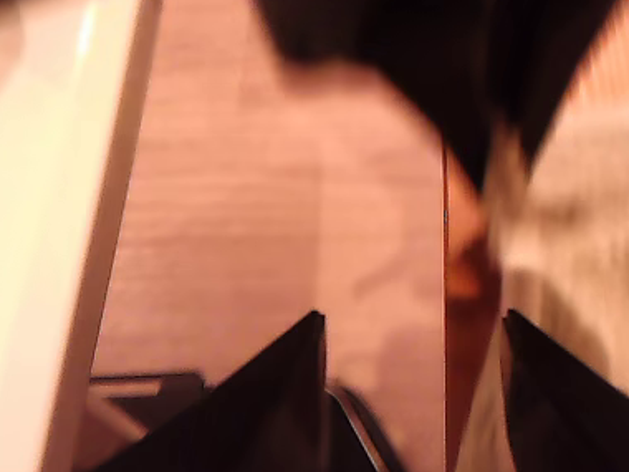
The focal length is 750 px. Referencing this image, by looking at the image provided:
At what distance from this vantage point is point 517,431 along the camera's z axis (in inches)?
4.66

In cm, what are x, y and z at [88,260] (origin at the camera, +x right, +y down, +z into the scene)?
(-7.8, 0.8, 27.6)

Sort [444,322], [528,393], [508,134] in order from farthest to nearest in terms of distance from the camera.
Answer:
[444,322] > [508,134] > [528,393]

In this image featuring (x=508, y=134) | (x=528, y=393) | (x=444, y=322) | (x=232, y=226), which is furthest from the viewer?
(x=232, y=226)

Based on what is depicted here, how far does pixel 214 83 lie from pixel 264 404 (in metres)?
1.21

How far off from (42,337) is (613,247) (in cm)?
19.2

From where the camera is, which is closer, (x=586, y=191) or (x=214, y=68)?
(x=586, y=191)

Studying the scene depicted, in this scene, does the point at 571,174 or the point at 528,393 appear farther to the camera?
the point at 571,174

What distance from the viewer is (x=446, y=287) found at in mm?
253

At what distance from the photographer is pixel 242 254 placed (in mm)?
1120

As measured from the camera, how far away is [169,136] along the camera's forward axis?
1242 mm

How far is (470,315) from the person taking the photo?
9.70 inches

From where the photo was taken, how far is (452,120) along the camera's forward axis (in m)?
0.14

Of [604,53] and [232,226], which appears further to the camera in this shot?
[232,226]

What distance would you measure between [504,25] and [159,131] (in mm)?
1159

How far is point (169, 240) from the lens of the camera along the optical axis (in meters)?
1.16

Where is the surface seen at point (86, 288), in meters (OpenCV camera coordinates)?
(-0.077, 0.018, 0.273)

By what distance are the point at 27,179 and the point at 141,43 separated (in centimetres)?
7.6

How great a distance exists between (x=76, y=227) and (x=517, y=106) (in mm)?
183

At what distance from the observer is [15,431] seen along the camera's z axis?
0.828 ft

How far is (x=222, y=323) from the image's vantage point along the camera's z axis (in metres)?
1.07

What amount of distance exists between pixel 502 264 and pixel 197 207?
0.95m

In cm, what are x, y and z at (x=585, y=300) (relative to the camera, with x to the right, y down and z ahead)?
(8.8, 2.1, 24.0)
